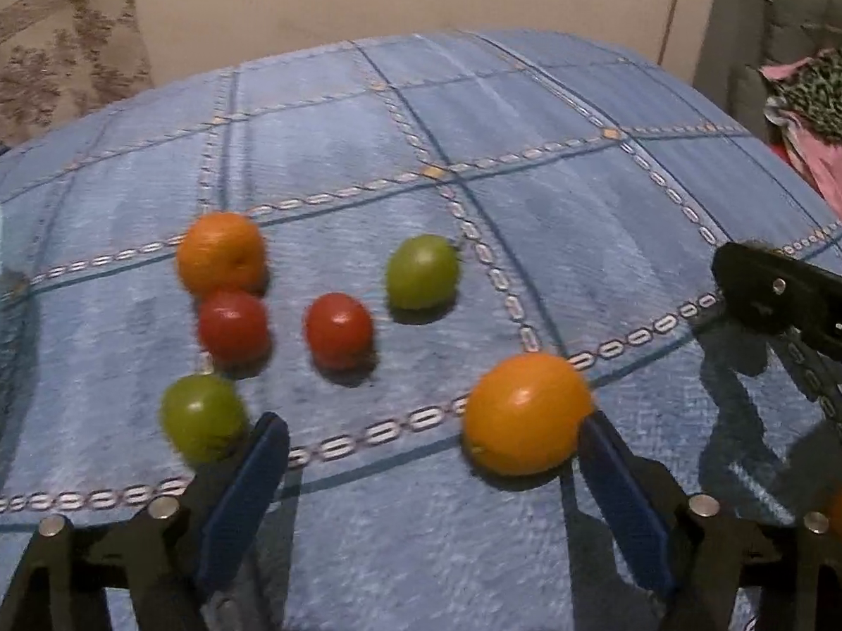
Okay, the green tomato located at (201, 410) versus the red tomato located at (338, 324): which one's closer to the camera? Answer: I'd say the green tomato.
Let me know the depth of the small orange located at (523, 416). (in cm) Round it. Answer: It's about 12 cm away.
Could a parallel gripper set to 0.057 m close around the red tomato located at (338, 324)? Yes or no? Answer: Yes
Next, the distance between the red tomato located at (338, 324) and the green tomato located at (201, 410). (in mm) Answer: 53 mm or so.
